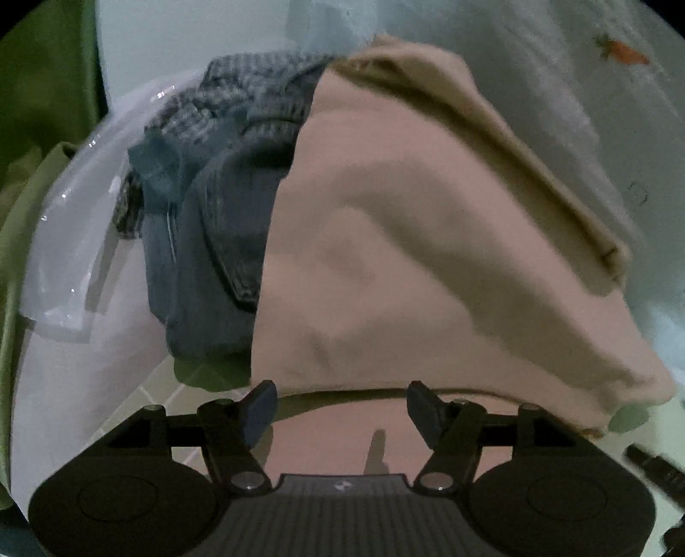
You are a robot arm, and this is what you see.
**Question:** Is the spot at pixel x=320, y=420 nearer to the point the photo was taken from than the spot at pixel x=262, y=64? Write 1 for yes and 0 for no.
**Answer:** 1

**Question:** Which is more close to camera, the spot at pixel x=263, y=161 or the spot at pixel x=129, y=293?
**Answer:** the spot at pixel x=263, y=161

**Question:** Depth estimate for the spot at pixel x=337, y=427, please.
**Answer:** around 20.8 centimetres

**Question:** please estimate depth for the spot at pixel x=217, y=79
**Answer:** around 24.7 centimetres

**Question:** How much distance lies between the spot at pixel x=129, y=293 and the spot at pixel x=337, y=427, point to point?
**Answer:** around 19.7 centimetres

**Question:** Distance from the spot at pixel x=263, y=161 to the spot at pixel x=67, y=255?
**Answer:** around 18.3 centimetres

**Question:** Quick check: how far is the spot at pixel x=217, y=79 from the spot at pixel x=262, y=64?
**Answer:** around 5.0 centimetres

